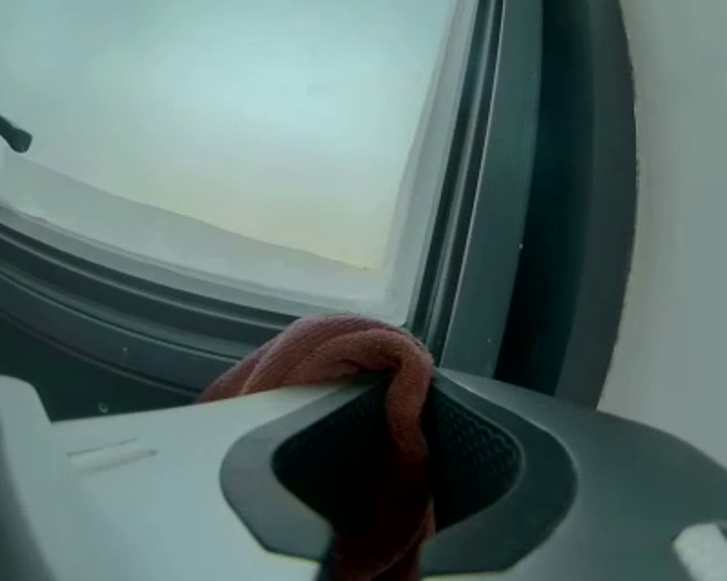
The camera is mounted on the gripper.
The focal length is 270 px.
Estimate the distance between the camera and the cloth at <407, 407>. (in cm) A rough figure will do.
10 cm.
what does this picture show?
a close-up of a gripper holding a twisted reddish-brown cloth by a window with a dark frame.
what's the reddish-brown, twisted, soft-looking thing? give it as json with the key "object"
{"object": "cloth"}
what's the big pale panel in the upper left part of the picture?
it's a window pane that looks frosted or fogged.
